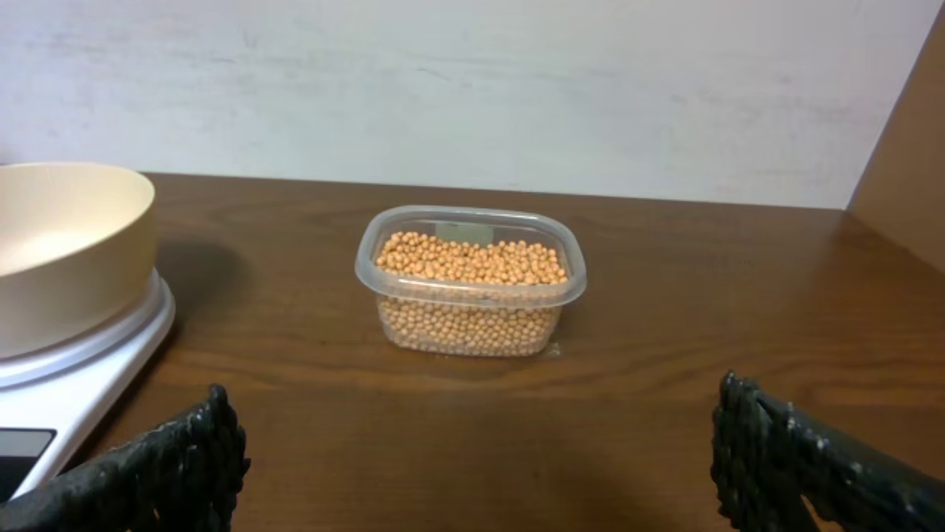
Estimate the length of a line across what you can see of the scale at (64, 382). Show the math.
True size ≈ 5.1 cm
Opposite edges: (33, 351), (107, 410)
Size in pixels = √((107 - 33)² + (410 - 351)²) = 95 px
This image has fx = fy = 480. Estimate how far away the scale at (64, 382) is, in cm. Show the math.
Depth = focal length · true size / size in pixels = 480 · 5.1 / 95 = 25.8 cm
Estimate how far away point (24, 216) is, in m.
0.34
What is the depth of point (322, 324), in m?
0.37
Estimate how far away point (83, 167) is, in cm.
34.3
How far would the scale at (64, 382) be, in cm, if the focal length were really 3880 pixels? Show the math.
Depth = focal length · true size / size in pixels = 3880 · 5.1 / 95 = 208.3 cm
